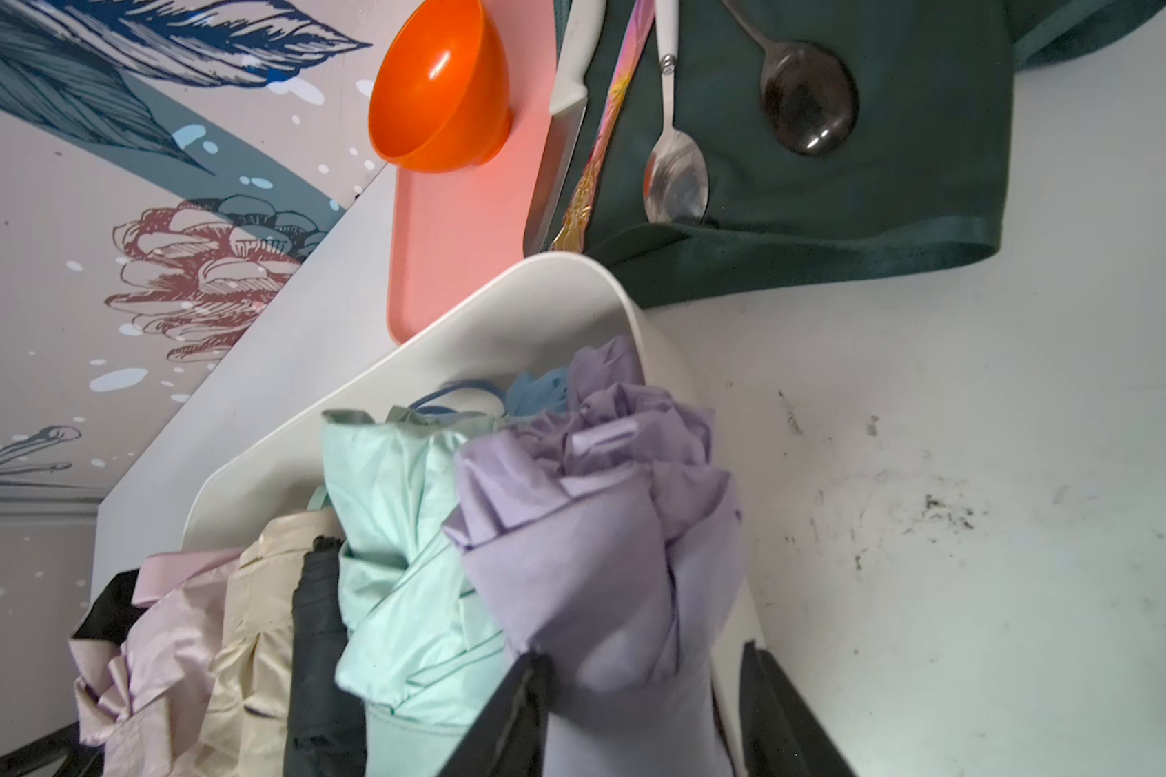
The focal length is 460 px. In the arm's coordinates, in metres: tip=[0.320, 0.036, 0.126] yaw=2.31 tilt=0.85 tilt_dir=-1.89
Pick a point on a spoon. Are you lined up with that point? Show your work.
Spoon: pixel (809, 93)
Where the gripper would land, going straight down: (777, 603)
Error right in the picture ≈ 0.033 m
Error up in the picture ≈ 0.208 m
Picture right, in the arm's axes = (cos(yaw), sin(yaw)) = (cos(2.31), sin(2.31)) = (-0.674, 0.739)
Picture up, in the arm's axes = (-sin(yaw), cos(yaw)) = (-0.739, -0.674)
Move = error right × picture right + error up × picture up = 0.033 × (-0.674, 0.739) + 0.208 × (-0.739, -0.674) = (-0.176, -0.116) m
Target = tip + move = (0.320, 0.036) + (-0.176, -0.116) = (0.144, -0.080) m
Length of the move = √((-0.176)² + (-0.116)²) = 0.211 m
Lined up (within 0.02 m)? 0.211 ≥ 0.02, so no
